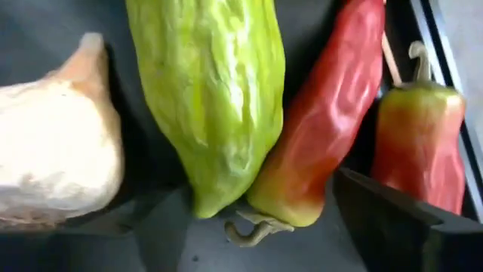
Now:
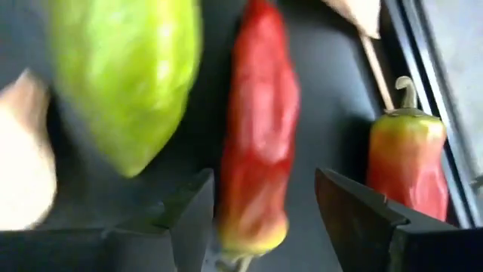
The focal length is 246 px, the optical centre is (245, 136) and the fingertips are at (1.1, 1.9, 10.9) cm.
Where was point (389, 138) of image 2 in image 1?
[401, 116]
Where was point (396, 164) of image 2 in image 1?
[409, 145]
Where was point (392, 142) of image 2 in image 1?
[404, 120]
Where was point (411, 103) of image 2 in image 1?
[426, 74]
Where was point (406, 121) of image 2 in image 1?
[420, 95]
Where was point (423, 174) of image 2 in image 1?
[439, 156]
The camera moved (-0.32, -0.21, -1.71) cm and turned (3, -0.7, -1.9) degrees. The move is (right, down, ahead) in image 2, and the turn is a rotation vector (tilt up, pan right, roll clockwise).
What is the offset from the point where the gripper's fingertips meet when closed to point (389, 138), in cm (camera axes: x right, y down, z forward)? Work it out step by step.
In image 1: (401, 116)
Lens distortion: small
Corrected for the turn = (401, 116) rotated by (-3, 0.7, 1.9) degrees = (405, 134)
Parallax in x = 405 - 389 = 16 px
Pixels from centre = 405 - 245 = 160 px
Depth = (focal length * move right - pixels from centre * move ahead) / parallax = (246 * (-0.32) - 160 * (-1.71)) / 16 = (-78.72 - (-273.6)) / 16 = 194.88 / 16 = 12.2 cm
Right of the camera = (x - centre x) * depth / focal length = (389 - 245) * 12.2 / 246 = 7.1 cm
Down from the camera = (y - centre y) * depth / focal length = (138 - 136) * 12.2 / 246 = 0.1 cm
Offset = (right, down, depth) - fingertips = (7.1, 0.1, 12.2) - (1.1, 1.9, 10.9) = (6.0, -1.8, 1.3) cm
Between the fingers? no
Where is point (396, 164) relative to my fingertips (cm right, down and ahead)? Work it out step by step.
In image 1: (409, 145)
Lens distortion: small
Corrected for the turn = (409, 145) rotated by (-3, 0.7, 1.9) degrees = (413, 164)
Parallax in x = 413 - 396 = 17 px
Pixels from centre = 413 - 245 = 168 px
Depth = (focal length * move right - pixels from centre * move ahead) / parallax = (246 * (-0.32) - 168 * (-1.71)) / 17 = (-78.72 - (-287.28)) / 17 = 208.56 / 17 = 12.3 cm
Right of the camera = (x - centre x) * depth / focal length = (396 - 245) * 12.3 / 246 = 7.6 cm
Down from the camera = (y - centre y) * depth / focal length = (164 - 136) * 12.3 / 246 = 1.4 cm
Offset = (right, down, depth) - fingertips = (7.6, 1.4, 12.3) - (1.1, 1.9, 10.9) = (6.5, -0.5, 1.4) cm
Between the fingers? no
